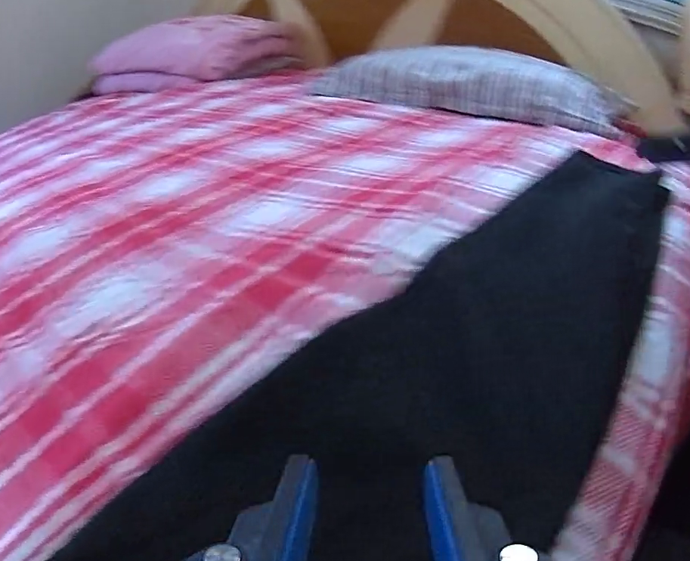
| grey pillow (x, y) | (473,85) |
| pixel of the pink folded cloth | (201,55) |
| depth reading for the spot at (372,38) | 1.209 metres |
